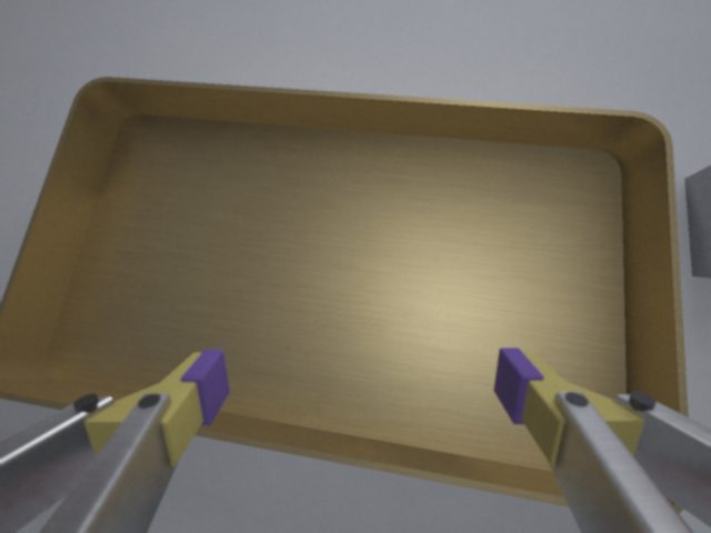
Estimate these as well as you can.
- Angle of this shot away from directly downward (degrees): 13
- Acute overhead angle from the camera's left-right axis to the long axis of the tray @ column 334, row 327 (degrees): 8
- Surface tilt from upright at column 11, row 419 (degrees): 90
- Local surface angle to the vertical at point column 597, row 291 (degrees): 90
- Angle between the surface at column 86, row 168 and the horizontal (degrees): 90
